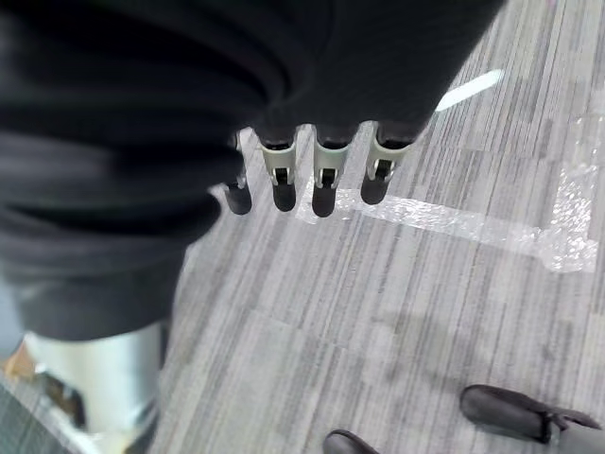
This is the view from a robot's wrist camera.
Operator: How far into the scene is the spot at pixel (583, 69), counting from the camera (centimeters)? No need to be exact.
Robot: 53
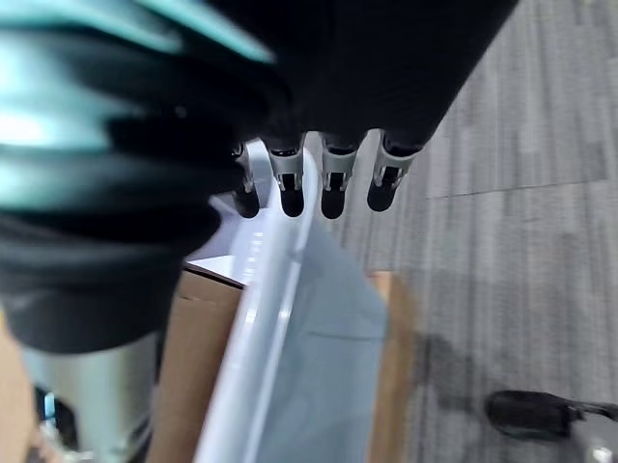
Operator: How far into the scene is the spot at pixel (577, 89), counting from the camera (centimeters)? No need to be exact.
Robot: 56
